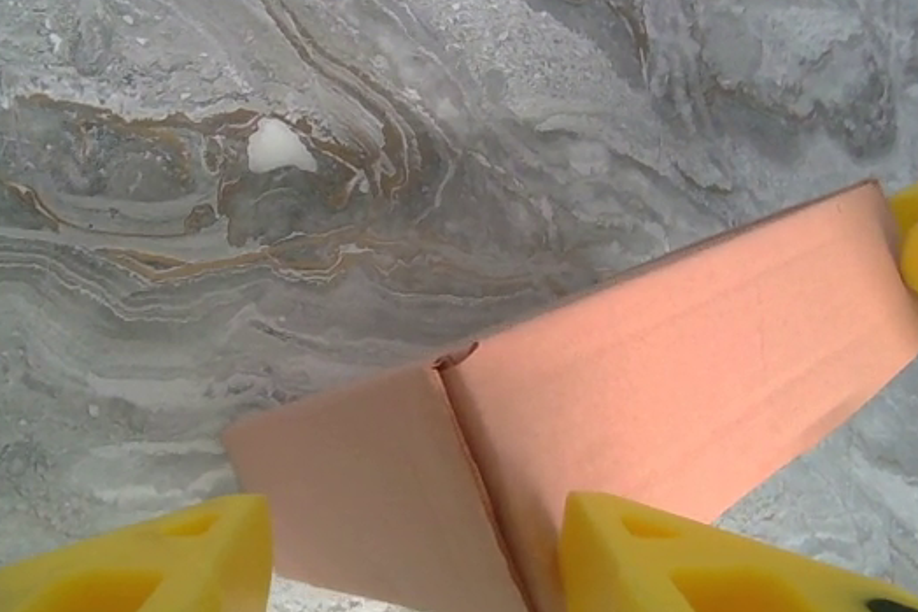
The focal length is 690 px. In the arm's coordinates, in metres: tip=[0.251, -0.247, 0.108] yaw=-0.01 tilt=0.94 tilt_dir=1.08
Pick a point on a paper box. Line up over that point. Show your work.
Paper box: pixel (416, 483)
Where the gripper would land: (214, 529)
Gap right in the picture ≈ 0.006 m
Gap up in the picture ≈ 0.007 m
Picture right, in the arm's axes = (cos(yaw), sin(yaw)) = (cos(-0.01), sin(-0.01)) = (1.000, -0.010)
Picture up, in the arm's axes = (-sin(yaw), cos(yaw)) = (0.010, 1.000)
Move = gap right × picture right + gap up × picture up = 0.006 × (1.000, -0.010) + 0.007 × (0.010, 1.000) = (0.006, 0.007) m
Target = tip + move = (0.251, -0.247) + (0.006, 0.007) = (0.257, -0.240) m
Distance to move = √(0.006² + 0.007²) = 0.009 m
Lined up already (within 0.02 m)? 0.009 < 0.02, so yes
